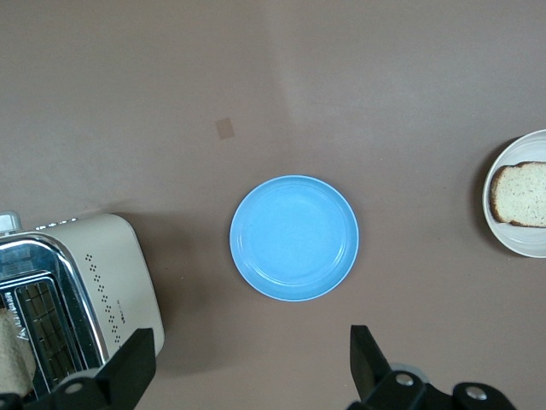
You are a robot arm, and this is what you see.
Operator: Sideways bump of the toaster with the gripper: leading edge is left or right, camera view?
Robot: Left.
Operator: Hit the toaster sideways toward the nearest side edge of the frame. Which way is that, right or left?
Robot: Left.
